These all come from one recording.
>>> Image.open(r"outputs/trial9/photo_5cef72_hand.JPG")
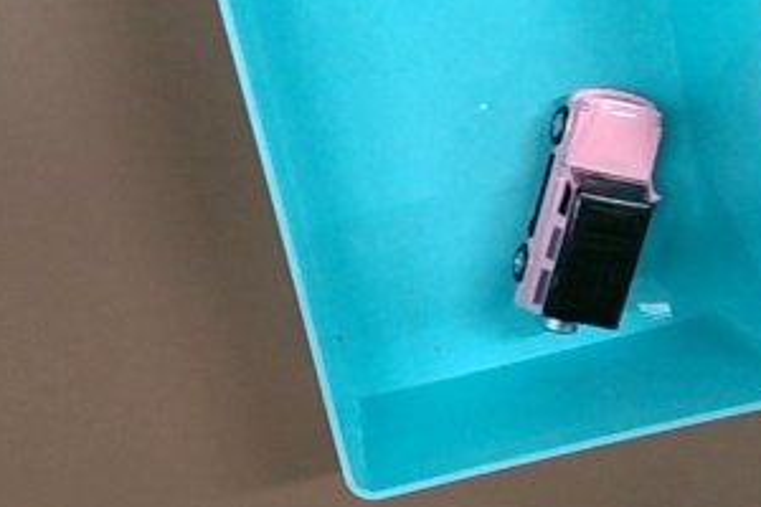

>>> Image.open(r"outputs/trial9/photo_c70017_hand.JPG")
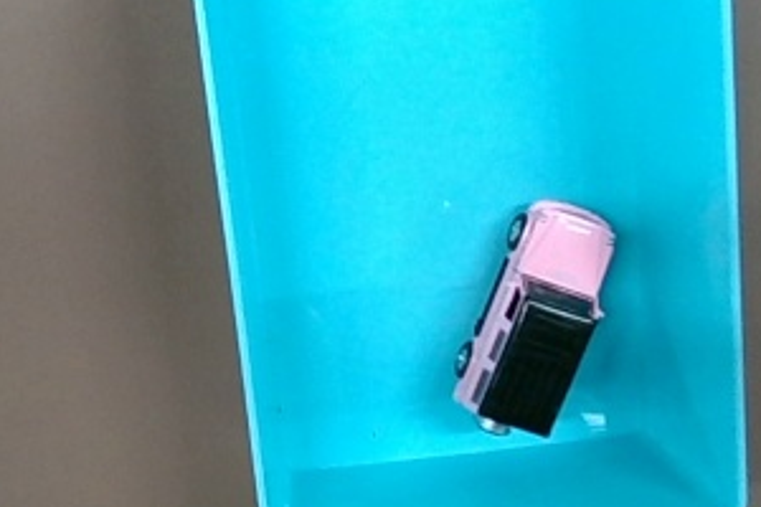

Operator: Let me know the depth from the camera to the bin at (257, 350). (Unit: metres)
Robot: 0.494
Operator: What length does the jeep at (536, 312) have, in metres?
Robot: 0.126
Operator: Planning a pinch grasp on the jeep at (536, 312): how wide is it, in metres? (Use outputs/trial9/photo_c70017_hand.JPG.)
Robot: 0.054
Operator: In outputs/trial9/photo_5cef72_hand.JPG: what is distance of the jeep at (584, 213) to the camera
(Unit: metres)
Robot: 0.487
